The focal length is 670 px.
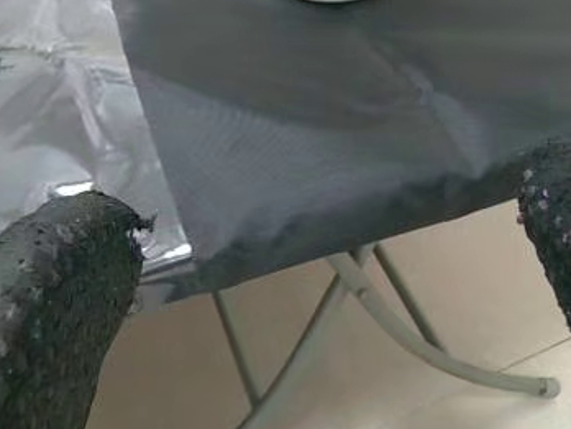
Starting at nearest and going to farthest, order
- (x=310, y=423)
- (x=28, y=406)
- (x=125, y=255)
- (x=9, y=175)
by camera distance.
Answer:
(x=28, y=406) → (x=125, y=255) → (x=9, y=175) → (x=310, y=423)

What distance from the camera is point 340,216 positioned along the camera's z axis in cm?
18.0

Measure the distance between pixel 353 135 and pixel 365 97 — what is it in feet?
0.054

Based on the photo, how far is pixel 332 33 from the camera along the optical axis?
0.218 m

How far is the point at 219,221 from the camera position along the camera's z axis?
0.174 metres

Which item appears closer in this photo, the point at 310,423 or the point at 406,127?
the point at 406,127

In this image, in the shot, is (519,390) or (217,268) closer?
(217,268)

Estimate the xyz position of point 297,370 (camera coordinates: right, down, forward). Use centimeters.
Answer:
(1.5, 17.8, 78.9)

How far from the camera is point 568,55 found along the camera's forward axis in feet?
0.665

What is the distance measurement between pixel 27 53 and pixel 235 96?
66 millimetres

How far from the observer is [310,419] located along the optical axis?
2.637 feet

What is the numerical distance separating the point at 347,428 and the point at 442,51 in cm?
66.2

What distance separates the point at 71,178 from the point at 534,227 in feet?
0.384

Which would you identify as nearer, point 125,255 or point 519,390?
point 125,255

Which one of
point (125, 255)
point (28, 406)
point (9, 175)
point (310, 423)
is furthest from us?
point (310, 423)

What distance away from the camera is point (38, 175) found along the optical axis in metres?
0.170

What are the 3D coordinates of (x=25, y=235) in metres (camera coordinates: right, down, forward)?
(-0.030, 0.002, 0.078)

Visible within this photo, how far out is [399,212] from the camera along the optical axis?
0.598 ft

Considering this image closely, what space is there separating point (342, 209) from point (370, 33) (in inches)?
2.80

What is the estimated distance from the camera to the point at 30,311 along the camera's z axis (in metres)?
0.069

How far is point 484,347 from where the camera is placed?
0.839 meters

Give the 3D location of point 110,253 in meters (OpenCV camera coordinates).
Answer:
(-0.024, 0.005, 0.091)
